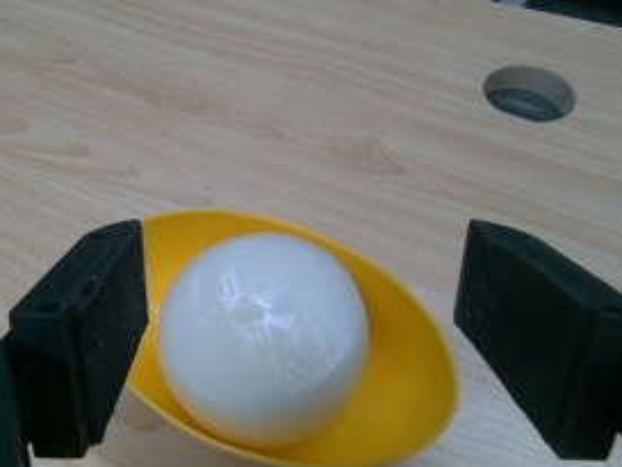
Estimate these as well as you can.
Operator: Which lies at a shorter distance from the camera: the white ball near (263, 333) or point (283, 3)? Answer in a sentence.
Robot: The white ball near (263, 333) is nearer the lens.
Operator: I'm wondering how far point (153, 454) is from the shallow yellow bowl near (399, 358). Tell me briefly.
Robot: roughly 10.0 centimeters
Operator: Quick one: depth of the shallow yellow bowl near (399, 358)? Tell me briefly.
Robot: Looks like 16.1 centimeters.
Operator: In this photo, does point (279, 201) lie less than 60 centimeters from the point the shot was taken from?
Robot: Yep
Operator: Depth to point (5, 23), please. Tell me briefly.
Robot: 35.0 centimeters, roughly.
